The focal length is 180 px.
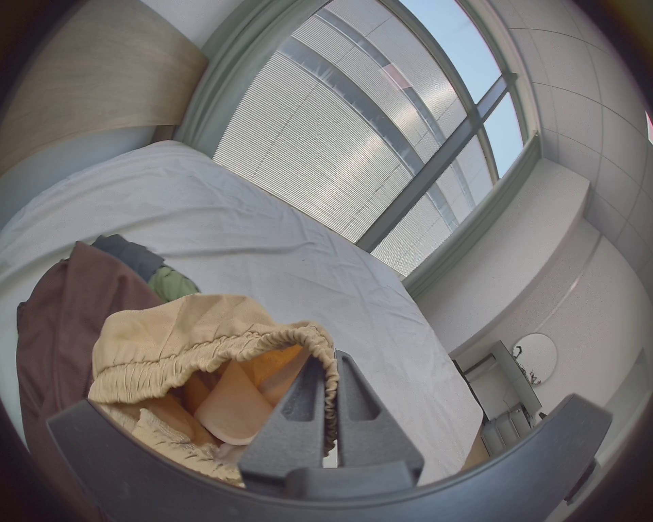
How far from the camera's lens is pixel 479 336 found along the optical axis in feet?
5.131

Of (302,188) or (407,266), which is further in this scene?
(407,266)

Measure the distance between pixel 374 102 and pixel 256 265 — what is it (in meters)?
1.275

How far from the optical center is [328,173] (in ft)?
3.790

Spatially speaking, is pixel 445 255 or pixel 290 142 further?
pixel 445 255

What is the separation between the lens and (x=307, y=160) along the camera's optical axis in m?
1.064

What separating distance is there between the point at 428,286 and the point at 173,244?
219.3 cm

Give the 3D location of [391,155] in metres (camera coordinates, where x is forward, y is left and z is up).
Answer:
(1.165, -0.505, 0.808)

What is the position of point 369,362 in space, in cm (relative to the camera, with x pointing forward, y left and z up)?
(46.4, -12.8, -29.6)

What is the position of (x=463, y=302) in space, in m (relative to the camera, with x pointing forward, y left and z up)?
(1.592, -1.514, -0.456)

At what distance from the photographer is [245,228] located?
557 mm

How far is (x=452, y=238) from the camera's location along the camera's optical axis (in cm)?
159.1

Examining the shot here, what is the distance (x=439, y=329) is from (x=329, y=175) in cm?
192.4

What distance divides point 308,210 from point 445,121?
1402 millimetres

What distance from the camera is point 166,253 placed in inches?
11.50

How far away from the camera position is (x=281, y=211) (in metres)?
0.892

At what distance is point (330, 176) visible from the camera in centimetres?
116.9

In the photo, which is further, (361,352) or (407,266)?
(407,266)

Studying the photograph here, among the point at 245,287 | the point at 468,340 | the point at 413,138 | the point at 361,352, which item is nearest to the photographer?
the point at 245,287

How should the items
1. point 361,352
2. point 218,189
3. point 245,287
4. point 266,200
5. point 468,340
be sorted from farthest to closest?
point 468,340
point 266,200
point 218,189
point 361,352
point 245,287

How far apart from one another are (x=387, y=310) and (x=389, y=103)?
53.22 inches

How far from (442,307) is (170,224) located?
231.6cm

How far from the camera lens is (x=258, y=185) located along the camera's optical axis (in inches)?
42.35
